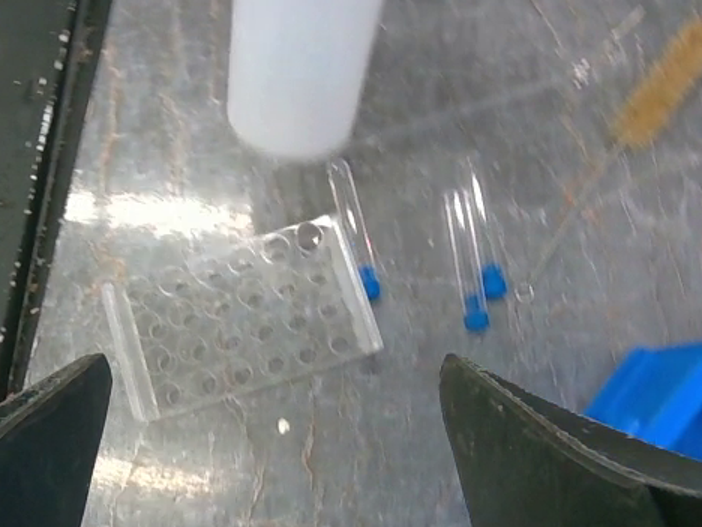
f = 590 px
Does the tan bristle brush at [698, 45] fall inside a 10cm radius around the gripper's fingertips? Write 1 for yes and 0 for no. 0
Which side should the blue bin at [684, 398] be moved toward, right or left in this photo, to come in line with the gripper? Left
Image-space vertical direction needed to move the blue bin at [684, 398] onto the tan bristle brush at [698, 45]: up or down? Up
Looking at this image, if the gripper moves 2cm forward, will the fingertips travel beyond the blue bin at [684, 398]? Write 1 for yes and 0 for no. 0
